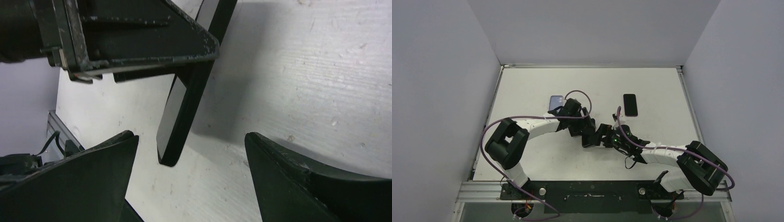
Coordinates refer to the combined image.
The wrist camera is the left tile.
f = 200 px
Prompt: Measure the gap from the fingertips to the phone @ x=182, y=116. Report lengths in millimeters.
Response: 20 mm

